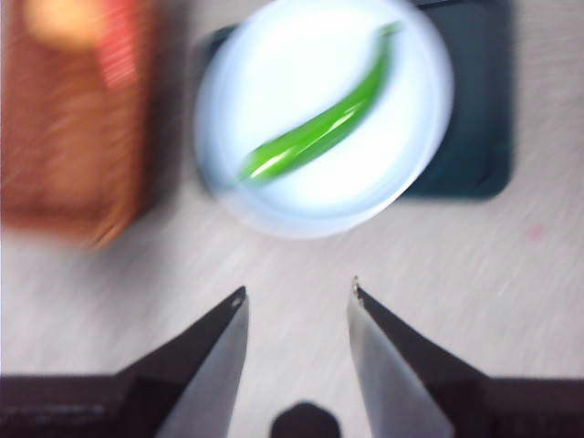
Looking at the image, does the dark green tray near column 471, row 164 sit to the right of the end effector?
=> Yes.
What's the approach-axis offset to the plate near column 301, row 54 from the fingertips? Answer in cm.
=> 26.6 centimetres.
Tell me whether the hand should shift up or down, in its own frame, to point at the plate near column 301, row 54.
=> Up.
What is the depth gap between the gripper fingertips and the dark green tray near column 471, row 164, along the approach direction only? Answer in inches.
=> 7.0 inches.
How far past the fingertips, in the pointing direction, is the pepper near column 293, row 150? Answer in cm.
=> 20.5 centimetres.
